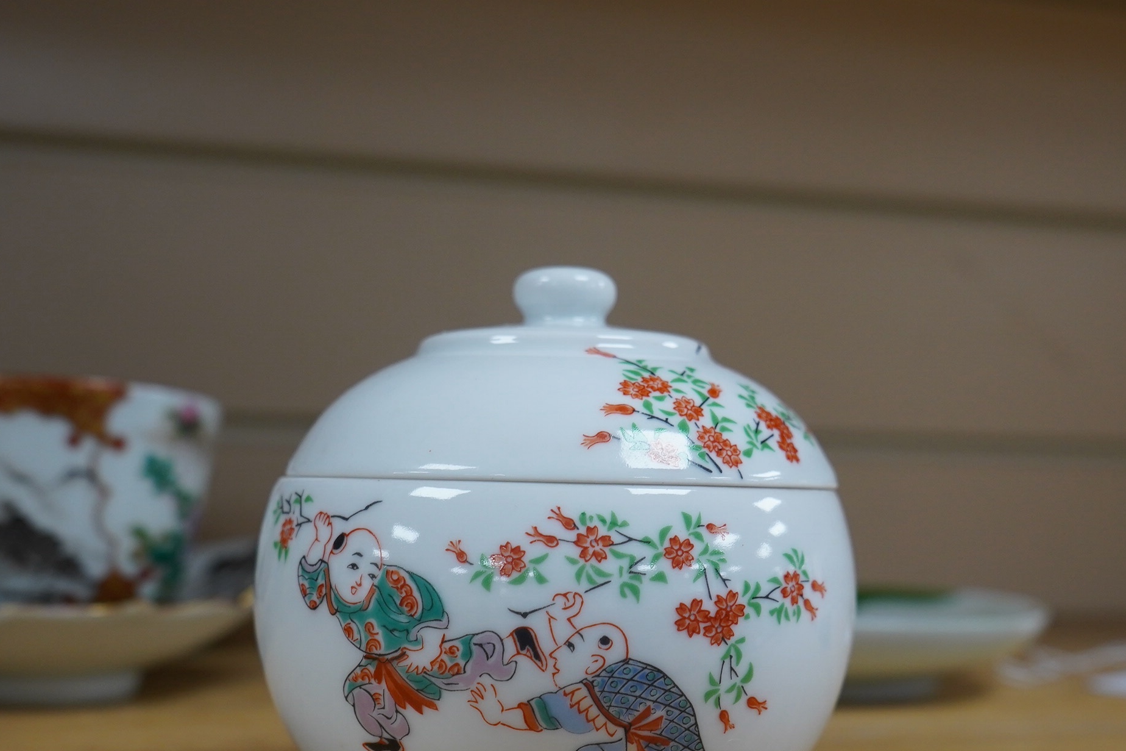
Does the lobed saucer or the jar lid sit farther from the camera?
The lobed saucer
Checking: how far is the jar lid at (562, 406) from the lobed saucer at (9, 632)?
Approximately 7.5 inches
